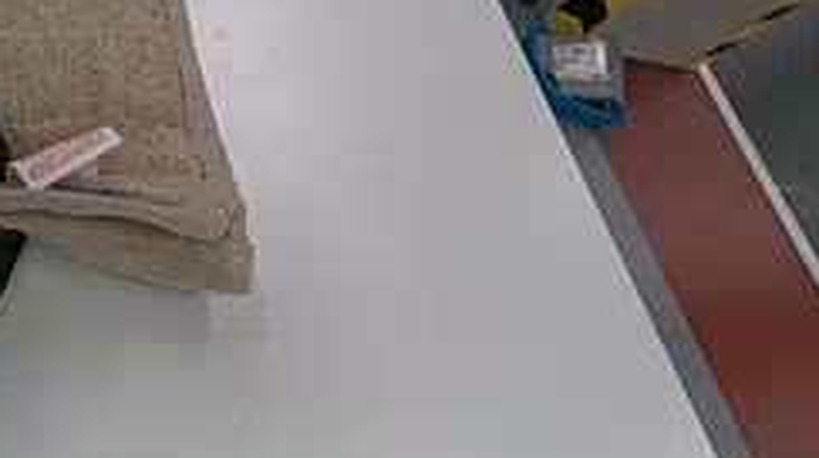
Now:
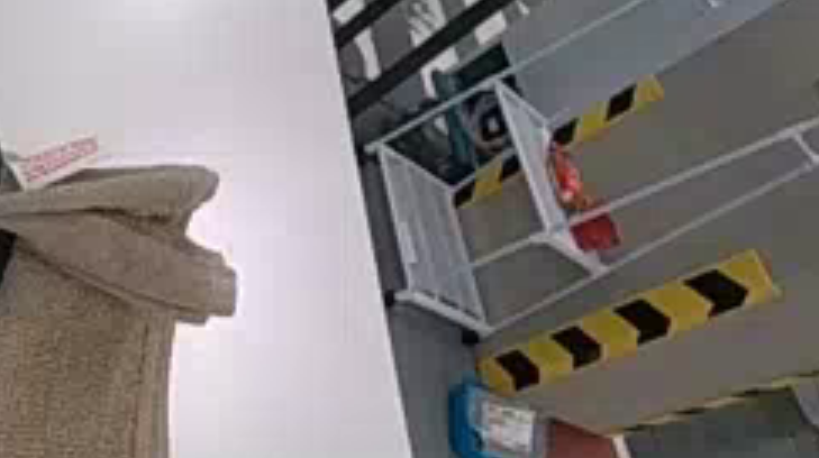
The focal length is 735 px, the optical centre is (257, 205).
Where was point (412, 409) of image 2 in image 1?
hidden
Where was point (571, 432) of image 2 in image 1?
[651, 69]
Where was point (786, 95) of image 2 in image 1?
out of view
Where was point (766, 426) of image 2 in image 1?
out of view
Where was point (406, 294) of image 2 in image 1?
out of view
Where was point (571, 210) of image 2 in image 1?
out of view
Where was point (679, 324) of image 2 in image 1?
out of view
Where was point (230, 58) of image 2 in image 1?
out of view
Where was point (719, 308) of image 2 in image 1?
out of view
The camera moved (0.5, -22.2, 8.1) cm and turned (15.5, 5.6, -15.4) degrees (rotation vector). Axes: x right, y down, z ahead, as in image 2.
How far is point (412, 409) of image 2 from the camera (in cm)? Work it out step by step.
Same point in image 1: hidden, so can't triangulate
Depth ~ 189.1 cm
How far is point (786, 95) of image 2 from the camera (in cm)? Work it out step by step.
Same point in image 1: out of view, so can't triangulate
Depth ~ 183.6 cm
